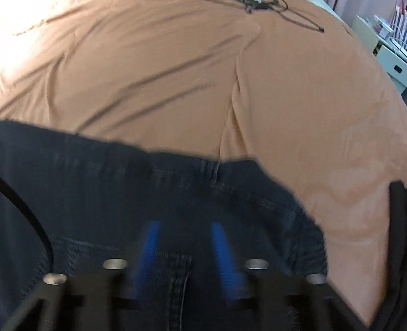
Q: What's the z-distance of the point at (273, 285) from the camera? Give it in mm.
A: approximately 65 millimetres
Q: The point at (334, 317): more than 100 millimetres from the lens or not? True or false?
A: false
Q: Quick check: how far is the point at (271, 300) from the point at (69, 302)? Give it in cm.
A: approximately 6.9 centimetres
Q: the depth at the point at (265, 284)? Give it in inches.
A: approximately 2.6 inches
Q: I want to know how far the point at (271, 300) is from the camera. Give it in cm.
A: approximately 5.6 centimetres
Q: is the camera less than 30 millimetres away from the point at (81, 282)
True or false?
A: false
